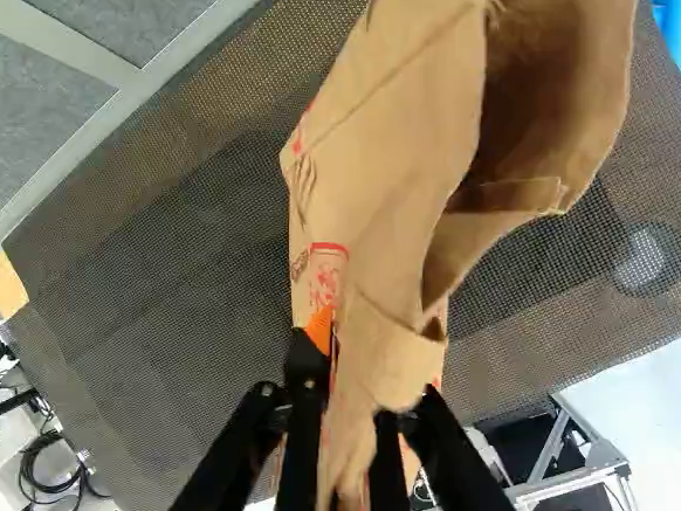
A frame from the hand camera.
Input: How far is pixel (245, 236) to pixel (29, 240) (mm)?
Output: roughly 418 mm
Input: What is the depth value of pixel (245, 236) (mm)?
Output: roughly 413 mm
Input: depth from camera for pixel (240, 289)
In mm, please.
Output: roughly 423 mm
Input: Distance of pixel (267, 103) relative to pixel (240, 289) (mm)?
Output: roughly 266 mm
Input: How far away from the viewer does pixel (269, 485) sit (mm)?
Output: roughly 454 mm
Input: From the camera, how far is pixel (267, 103) (mm)?
Output: roughly 389 mm
Input: How far is pixel (174, 253) from pixel (54, 400) (mm)?
Output: roughly 421 mm
